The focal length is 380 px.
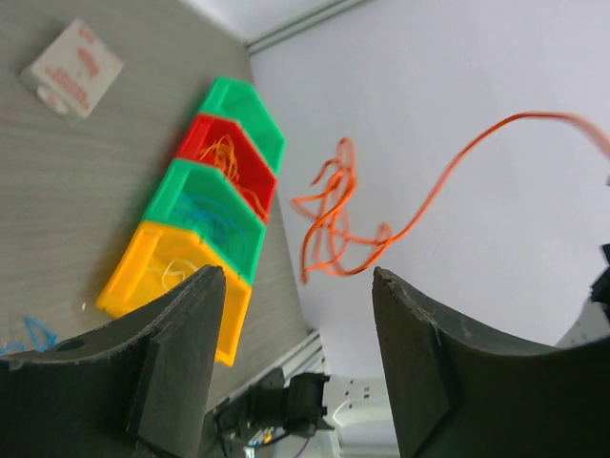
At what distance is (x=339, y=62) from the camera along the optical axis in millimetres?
863

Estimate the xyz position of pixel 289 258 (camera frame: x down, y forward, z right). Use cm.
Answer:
(6.2, 86.6, -3.8)

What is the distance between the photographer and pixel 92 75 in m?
0.444

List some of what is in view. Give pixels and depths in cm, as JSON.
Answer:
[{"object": "red bin", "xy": [196, 138], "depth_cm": 58.2}, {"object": "green bin", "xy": [168, 191], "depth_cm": 50.3}]

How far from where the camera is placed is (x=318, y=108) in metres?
0.888

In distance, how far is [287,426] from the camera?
55.8 centimetres

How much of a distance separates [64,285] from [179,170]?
0.704 feet

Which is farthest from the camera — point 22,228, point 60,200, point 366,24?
point 366,24

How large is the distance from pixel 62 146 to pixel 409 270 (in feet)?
2.193

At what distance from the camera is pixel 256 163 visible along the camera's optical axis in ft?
2.221

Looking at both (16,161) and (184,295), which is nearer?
(184,295)

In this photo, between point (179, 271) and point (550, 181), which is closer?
point (179, 271)

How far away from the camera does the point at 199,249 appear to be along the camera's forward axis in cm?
47.6

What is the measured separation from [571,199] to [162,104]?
744 millimetres

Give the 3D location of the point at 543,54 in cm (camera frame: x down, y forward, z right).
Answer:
(-33.3, 70.0, 45.0)

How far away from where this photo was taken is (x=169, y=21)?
0.643m

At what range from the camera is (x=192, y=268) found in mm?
514

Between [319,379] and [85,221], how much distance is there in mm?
387
